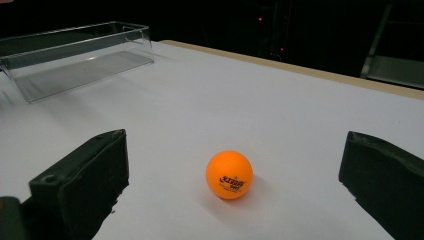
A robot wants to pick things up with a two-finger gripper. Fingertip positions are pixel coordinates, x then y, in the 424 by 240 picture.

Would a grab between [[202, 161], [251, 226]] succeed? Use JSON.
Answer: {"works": true}

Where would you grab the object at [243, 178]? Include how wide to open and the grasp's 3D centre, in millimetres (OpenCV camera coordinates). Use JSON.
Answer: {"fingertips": [[199, 180], [259, 197]], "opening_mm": 54, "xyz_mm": [14, 60, 188]}

